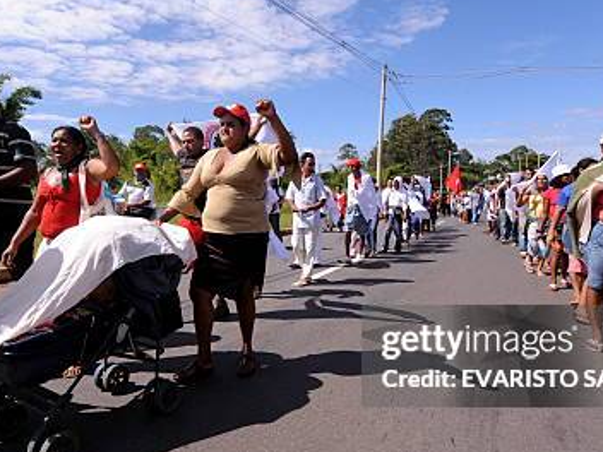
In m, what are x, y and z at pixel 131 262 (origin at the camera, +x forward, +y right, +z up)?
(2.84, -0.88, -0.19)

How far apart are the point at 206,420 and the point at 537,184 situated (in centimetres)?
887

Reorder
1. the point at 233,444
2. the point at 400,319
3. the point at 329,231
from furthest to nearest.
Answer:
the point at 329,231 > the point at 400,319 > the point at 233,444

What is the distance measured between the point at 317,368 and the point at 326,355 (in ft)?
1.14

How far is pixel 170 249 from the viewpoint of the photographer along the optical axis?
299 centimetres

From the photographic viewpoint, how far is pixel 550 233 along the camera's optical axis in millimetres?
7287

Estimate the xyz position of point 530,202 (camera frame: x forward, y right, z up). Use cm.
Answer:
(1058, 417, 41)

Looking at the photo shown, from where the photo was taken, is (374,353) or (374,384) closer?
(374,384)

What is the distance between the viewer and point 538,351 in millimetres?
4520

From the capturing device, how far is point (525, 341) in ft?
15.6

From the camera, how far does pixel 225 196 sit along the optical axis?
12.2 feet

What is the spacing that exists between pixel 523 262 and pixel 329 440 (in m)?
9.23

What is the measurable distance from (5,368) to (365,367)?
8.13 ft

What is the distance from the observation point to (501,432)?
9.87 ft

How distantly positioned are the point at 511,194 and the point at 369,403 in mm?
12552

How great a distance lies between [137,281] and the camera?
2851 millimetres

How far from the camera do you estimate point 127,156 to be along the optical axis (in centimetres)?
3513

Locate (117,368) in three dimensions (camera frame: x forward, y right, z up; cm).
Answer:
(347, -118, -91)

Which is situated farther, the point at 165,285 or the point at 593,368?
the point at 593,368

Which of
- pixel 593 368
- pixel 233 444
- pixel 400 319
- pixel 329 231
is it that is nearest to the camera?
pixel 233 444

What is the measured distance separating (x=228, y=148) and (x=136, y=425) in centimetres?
185

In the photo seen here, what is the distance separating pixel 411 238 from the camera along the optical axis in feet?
58.4

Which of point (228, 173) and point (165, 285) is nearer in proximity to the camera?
point (165, 285)
